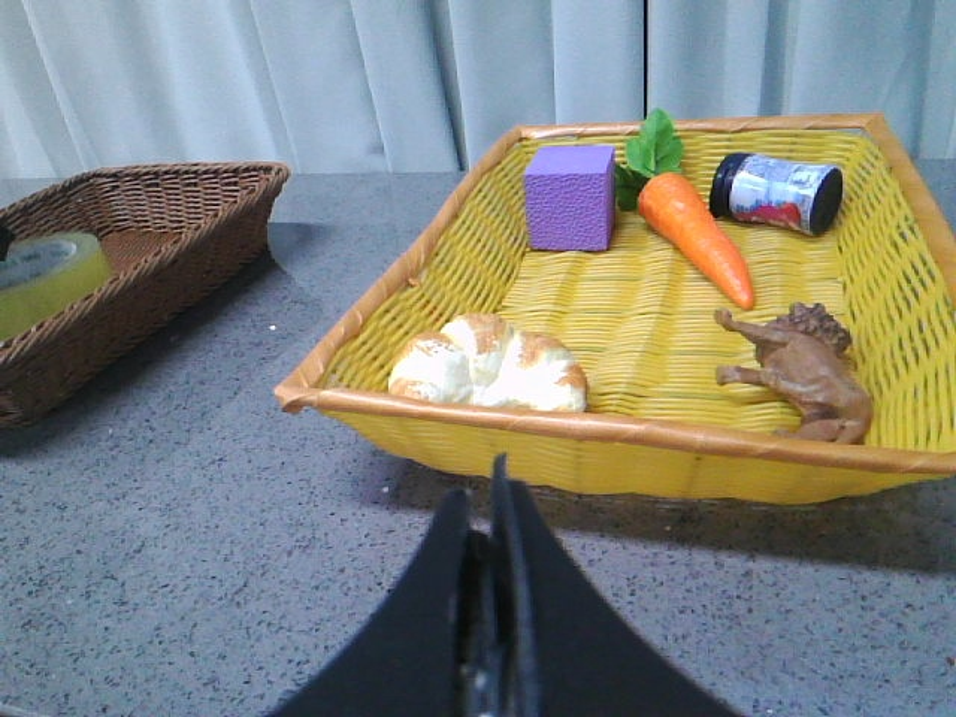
Would lifting the roll straight up in the picture leave it on the left side of the image? Answer in JSON. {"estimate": "yes"}
Does nudging the purple block seen at 569,179 toward the right edge of the picture mean closing in on the roll sideways? Answer in JSON. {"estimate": "no"}
In a vertically flipped version of this photo, is the basket seen at 662,432 on the right or left? Answer in JSON. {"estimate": "right"}
